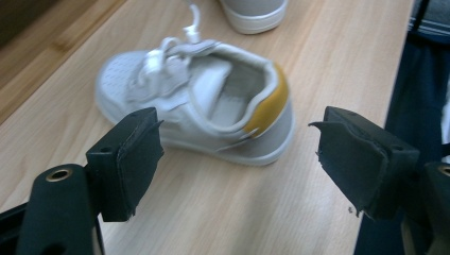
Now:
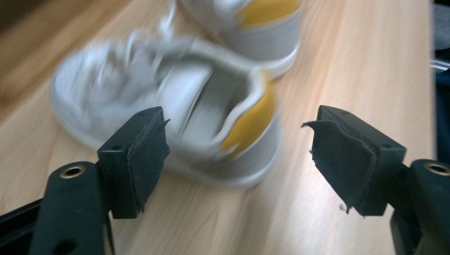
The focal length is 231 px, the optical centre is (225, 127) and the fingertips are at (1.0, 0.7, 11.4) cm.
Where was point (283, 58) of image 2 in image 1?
[273, 12]
